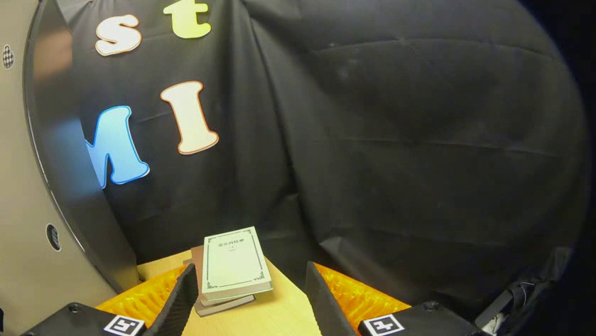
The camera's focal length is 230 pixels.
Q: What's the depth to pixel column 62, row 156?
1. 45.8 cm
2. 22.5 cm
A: 2
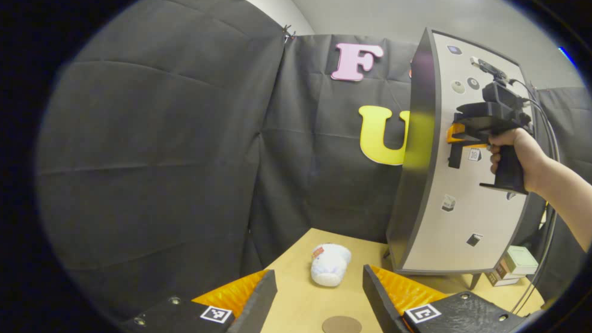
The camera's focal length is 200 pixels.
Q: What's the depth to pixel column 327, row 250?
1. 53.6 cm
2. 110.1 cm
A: 1
